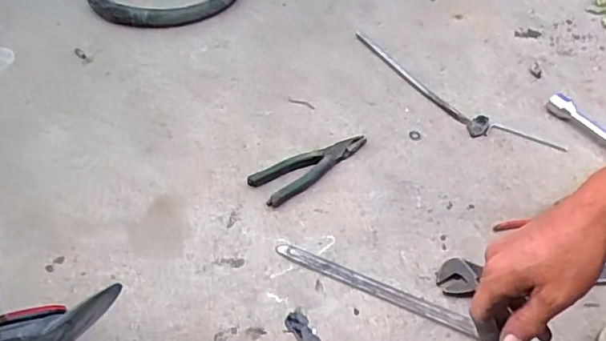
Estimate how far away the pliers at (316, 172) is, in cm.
75.4
